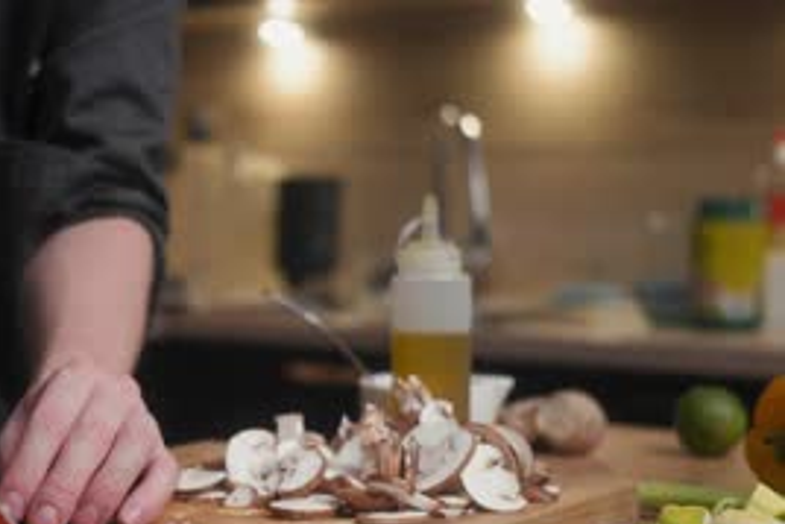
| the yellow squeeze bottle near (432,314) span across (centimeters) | 5.9 |
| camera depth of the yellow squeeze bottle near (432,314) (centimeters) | 203.9 |
